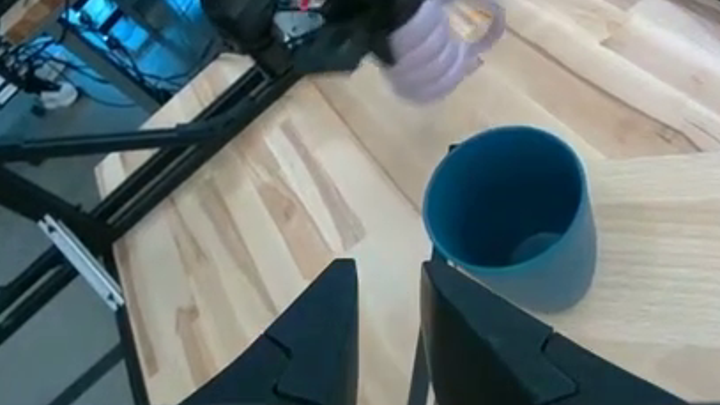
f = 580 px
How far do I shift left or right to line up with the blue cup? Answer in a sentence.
The left/right displacement of the blue cup relative to the tool tip is 9 cm right.
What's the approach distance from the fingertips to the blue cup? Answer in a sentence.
The forward offset of the blue cup from the gripper's fingertips along the gripper's pointing direction is 22 cm.
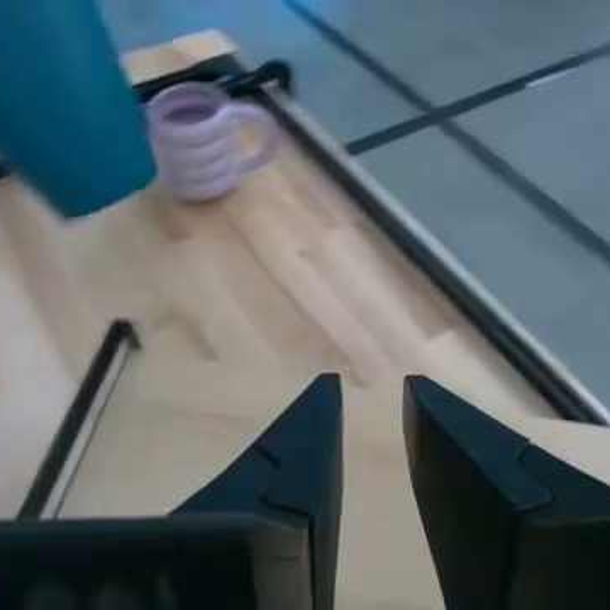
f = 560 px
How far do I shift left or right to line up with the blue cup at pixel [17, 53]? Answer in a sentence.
The left/right displacement of the blue cup relative to the tool tip is 14 cm left.
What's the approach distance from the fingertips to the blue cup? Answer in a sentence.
The forward offset of the blue cup from the gripper's fingertips along the gripper's pointing direction is 14 cm.
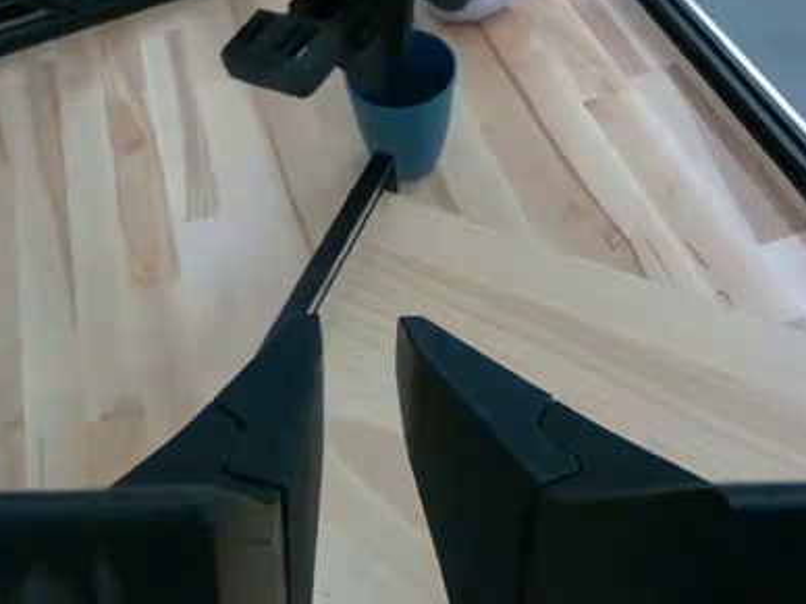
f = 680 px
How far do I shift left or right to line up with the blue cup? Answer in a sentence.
The left/right displacement of the blue cup relative to the tool tip is 5 cm right.
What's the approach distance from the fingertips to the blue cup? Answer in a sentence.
The forward offset of the blue cup from the gripper's fingertips along the gripper's pointing direction is 35 cm.
